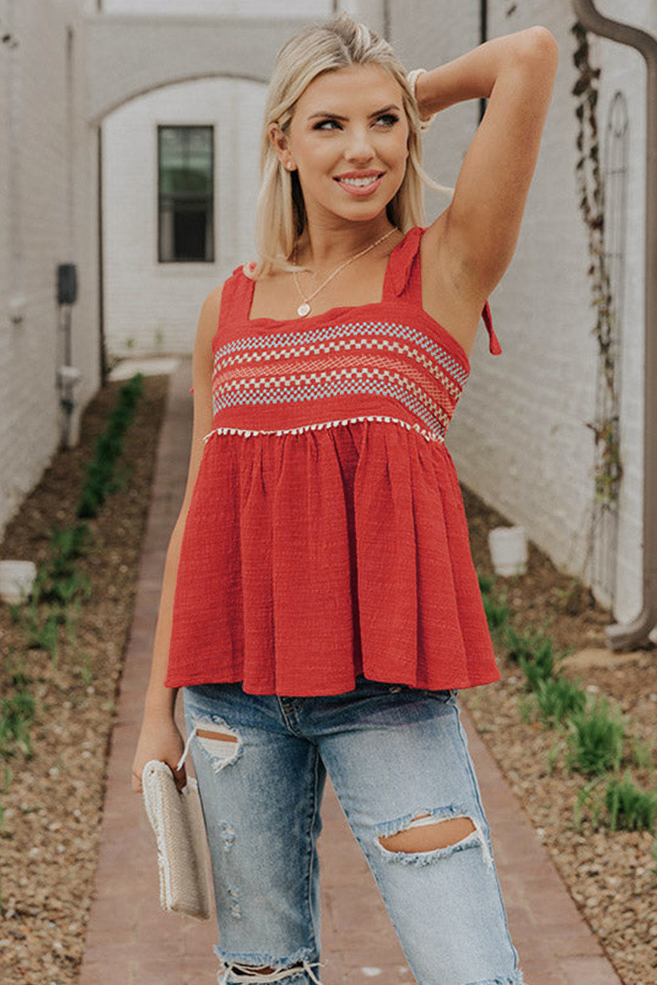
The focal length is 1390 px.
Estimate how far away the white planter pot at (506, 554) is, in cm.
657.8
